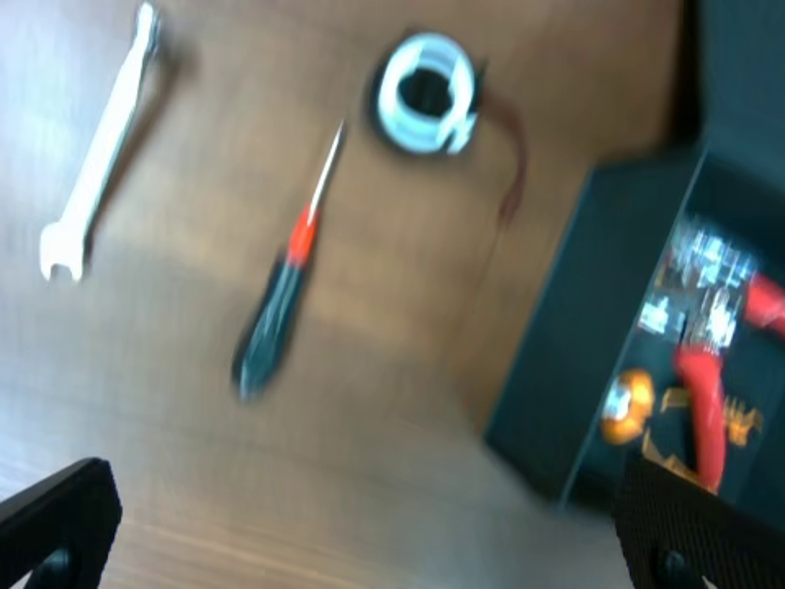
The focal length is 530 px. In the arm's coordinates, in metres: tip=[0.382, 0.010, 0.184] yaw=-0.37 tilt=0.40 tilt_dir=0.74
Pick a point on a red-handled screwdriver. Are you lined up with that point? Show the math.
Red-handled screwdriver: at (265, 337)
Where the gripper would land: (300, 321)
Error right in the picture ≈ -0.018 m
Error up in the picture ≈ -0.006 m
Picture right, in the arm's axes = (cos(yaw), sin(yaw)) = (cos(-0.37), sin(-0.37)) = (0.932, -0.362)
Picture up, in the arm's axes = (-sin(yaw), cos(yaw)) = (0.362, 0.932)
Move = error right × picture right + error up × picture up = -0.018 × (0.932, -0.362) + (-0.006) × (0.362, 0.932) = (-0.019, 0.001) m
Goal = tip + move = (0.382, 0.010) + (-0.019, 0.001) = (0.363, 0.011) m
Distance to move = √((-0.019)² + 0.001²) = 0.019 m
Lined up (within 0.02 m)? 0.019 < 0.02, so yes
